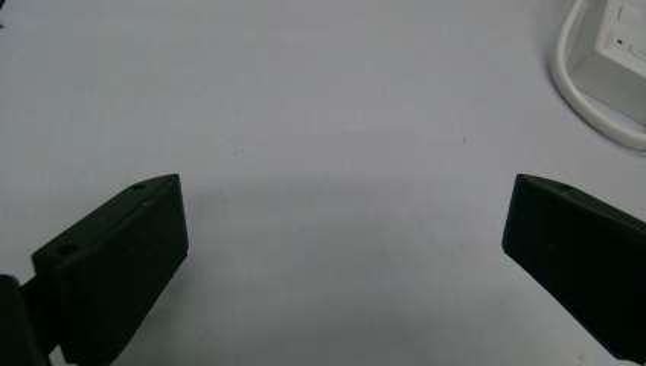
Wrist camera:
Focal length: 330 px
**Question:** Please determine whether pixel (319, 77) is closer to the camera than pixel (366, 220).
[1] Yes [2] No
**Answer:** 2

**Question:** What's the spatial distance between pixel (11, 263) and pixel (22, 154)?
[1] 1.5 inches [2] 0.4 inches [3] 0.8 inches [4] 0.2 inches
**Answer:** 1

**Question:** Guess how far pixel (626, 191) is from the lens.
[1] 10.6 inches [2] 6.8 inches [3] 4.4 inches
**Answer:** 2

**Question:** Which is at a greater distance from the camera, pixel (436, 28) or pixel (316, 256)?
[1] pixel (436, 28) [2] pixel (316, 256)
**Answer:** 1

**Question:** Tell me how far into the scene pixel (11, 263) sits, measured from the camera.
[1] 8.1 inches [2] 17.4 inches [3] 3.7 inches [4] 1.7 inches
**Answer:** 3

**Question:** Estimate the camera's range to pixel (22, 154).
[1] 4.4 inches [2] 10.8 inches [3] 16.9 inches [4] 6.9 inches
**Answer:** 1

